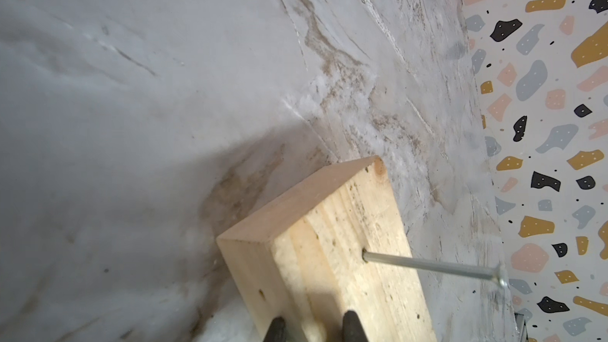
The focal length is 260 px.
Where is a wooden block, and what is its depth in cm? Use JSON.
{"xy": [301, 273], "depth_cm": 8.2}
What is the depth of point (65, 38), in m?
0.078
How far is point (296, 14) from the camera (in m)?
0.148
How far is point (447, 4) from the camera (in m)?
0.365
